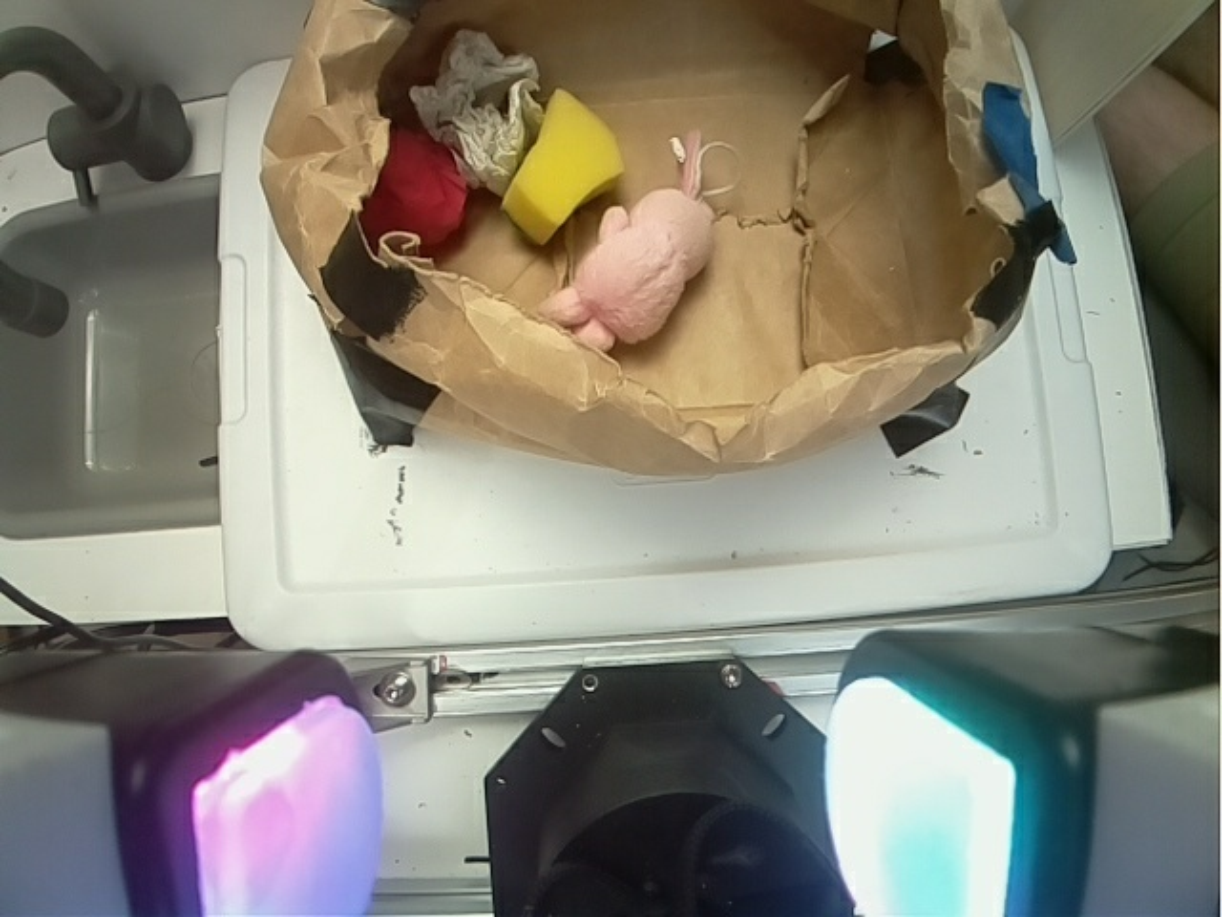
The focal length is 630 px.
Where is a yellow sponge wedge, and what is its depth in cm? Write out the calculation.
Pixel: (558, 161)
Endpoints: (508, 215), (602, 120)
Size in pixels = sqrt((602 - 508)^2 + (215 - 120)^2) = 134 px
Actual size ≈ 5.7 cm
Distance from the camera = focal length * actual size / size in pixels = 630 * 5.7 / 134 = 26.8 cm
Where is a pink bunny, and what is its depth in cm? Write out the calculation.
Pixel: (648, 268)
Endpoints: (604, 213), (694, 278)
Size in pixels = sqrt((694 - 604)^2 + (278 - 213)^2) = 111 px
Actual size ≈ 4.4 cm
Distance from the camera = focal length * actual size / size in pixels = 630 * 4.4 / 111 = 25.0 cm
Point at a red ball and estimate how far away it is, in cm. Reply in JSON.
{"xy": [417, 191], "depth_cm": 25.1}
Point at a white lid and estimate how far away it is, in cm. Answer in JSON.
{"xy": [669, 537], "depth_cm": 28.0}
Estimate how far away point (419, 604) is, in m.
0.28
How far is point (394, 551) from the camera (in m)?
0.28
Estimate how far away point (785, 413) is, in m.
0.17
